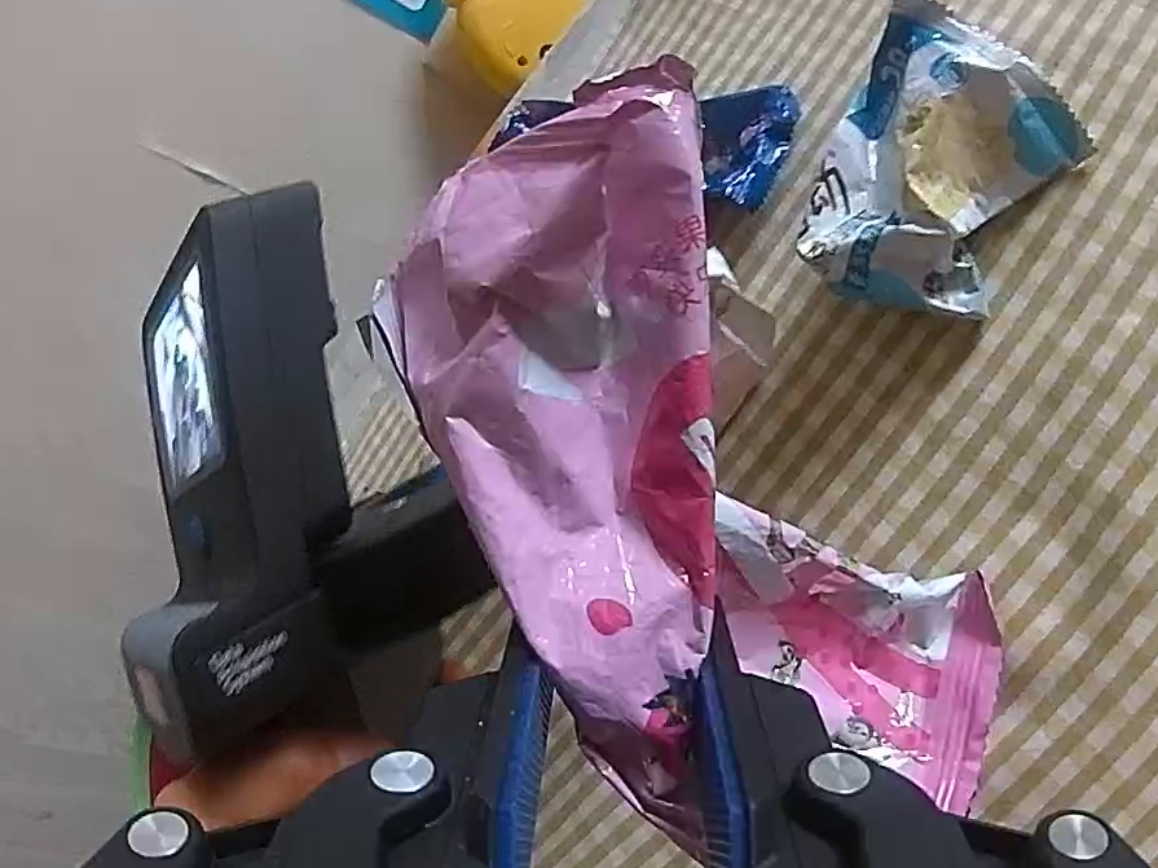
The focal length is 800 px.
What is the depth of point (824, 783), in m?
0.07
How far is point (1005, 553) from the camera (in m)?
0.18
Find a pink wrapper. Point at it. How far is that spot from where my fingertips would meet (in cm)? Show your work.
Where the fingertips would meet: at (619, 649), depth ≈ 12.9 cm
Pink wrapper: at (544, 307), depth ≈ 10.8 cm
Ahead = object depth - fingertip depth = 10.8 - 12.9 = -2.1 cm
Right of the fingertips ≈ -1.1 cm
Down from the fingertips ≈ -5.3 cm
Straight-line distance = √(ahead² + right² + down²) = √((-2.1)² + (-1.1)² + (-5.3)²) = 5.8 cm
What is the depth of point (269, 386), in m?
0.14
